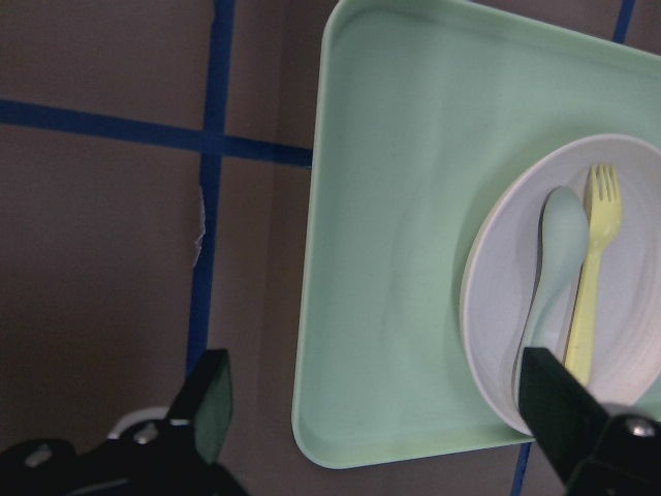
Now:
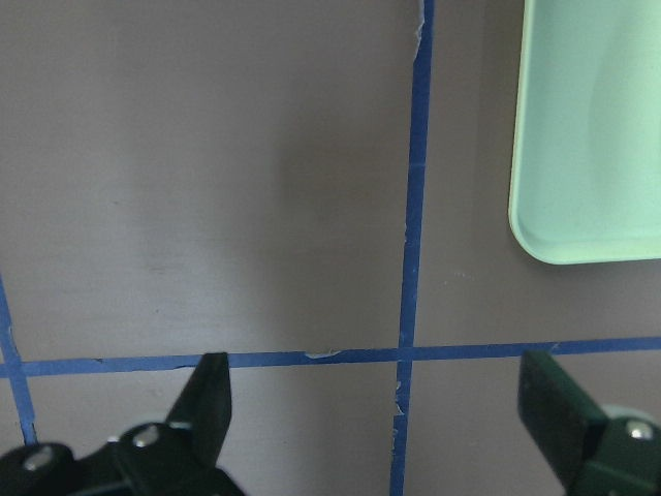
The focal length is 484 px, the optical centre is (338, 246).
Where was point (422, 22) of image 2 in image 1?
[203, 232]
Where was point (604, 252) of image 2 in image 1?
[382, 452]
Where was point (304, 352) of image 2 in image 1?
out of view
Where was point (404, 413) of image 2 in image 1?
out of view
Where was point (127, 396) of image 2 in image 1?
out of view
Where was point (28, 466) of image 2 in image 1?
on the gripper
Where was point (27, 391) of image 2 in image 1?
out of view
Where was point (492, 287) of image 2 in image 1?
[272, 491]
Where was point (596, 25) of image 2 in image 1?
[374, 244]
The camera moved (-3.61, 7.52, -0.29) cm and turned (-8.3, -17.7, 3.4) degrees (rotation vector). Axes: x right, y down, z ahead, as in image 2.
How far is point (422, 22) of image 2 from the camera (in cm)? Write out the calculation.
Match in image 1: (203, 232)
Lens distortion: small
Corrected for the turn = (203, 232) rotated by (8.3, 17.7, -3.4) degrees = (353, 166)
Shift in y = 166 - 22 = 144 px
Pixels from centre = 166 - 246 = -80 px
Depth = (focal length * move down - pixels from centre * move ahead) / shift = (484 * 7.52 - (-80) * (-0.29)) / 144 = (3639.68 - 23.2) / 144 = 3616.48 / 144 = 25.1 cm
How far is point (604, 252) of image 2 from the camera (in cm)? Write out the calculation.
Match in image 1: (382, 452)
Lens distortion: small
Corrected for the turn = (382, 452) rotated by (8.3, 17.7, -3.4) degrees = (547, 379)
Shift in y = 379 - 252 = 127 px
Pixels from centre = 379 - 246 = 133 px
Depth = (focal length * move down - pixels from centre * move ahead) / shift = (484 * 7.52 - 133 * (-0.29)) / 127 = (3639.68 - (-38.57)) / 127 = 3678.25 / 127 = 29.0 cm
